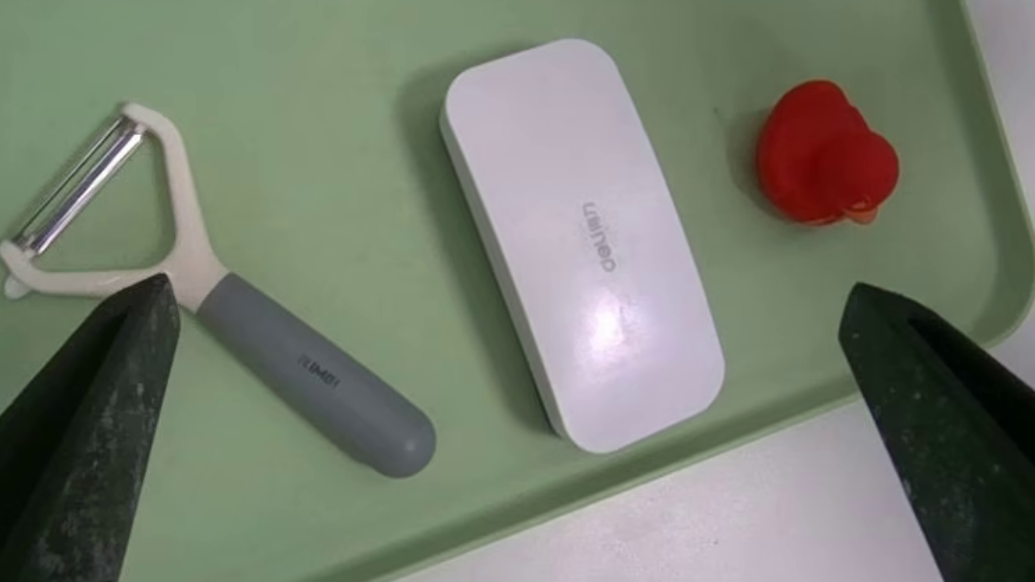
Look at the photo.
The white case at x=586, y=239 doesn't move. Which way, right or left, does the peeler at x=218, y=293 need to travel in the image to reach it?
=> right
Is the white case at x=586, y=239 too wide for the fingers, given they open to 3 centimeters?
=> yes
